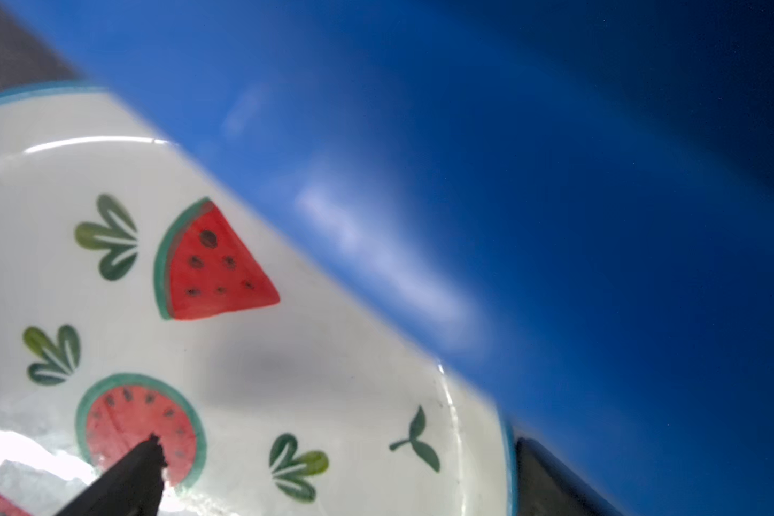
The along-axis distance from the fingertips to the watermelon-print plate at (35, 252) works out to 0.03 m.
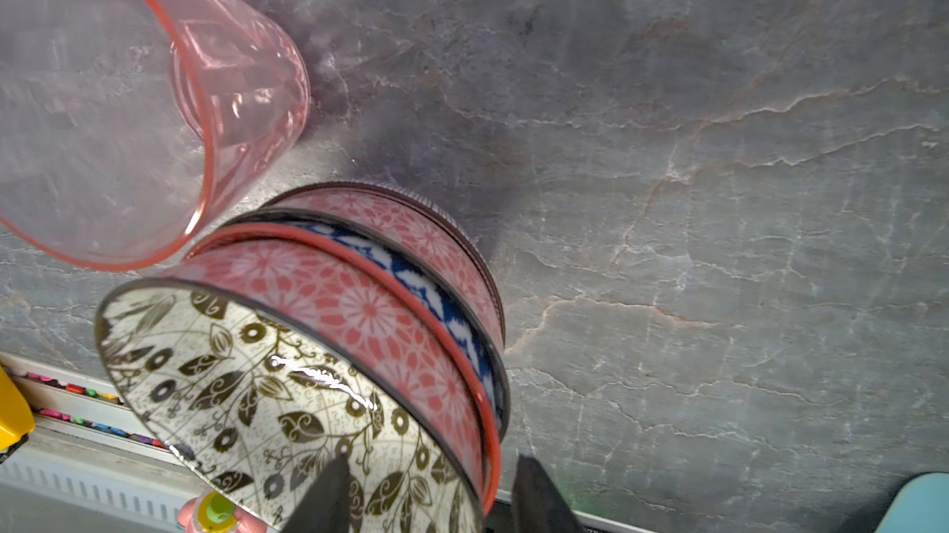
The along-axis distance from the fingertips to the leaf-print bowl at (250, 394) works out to 0.06 m.
